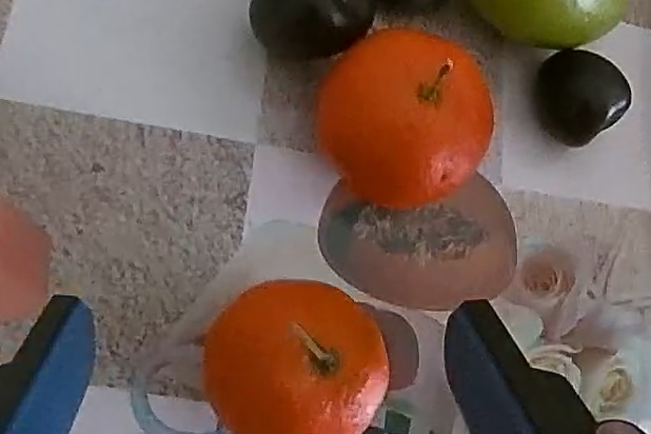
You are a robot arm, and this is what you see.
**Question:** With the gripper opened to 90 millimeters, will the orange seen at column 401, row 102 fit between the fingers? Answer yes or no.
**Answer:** yes

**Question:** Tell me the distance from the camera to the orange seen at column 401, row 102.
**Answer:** 130 millimeters

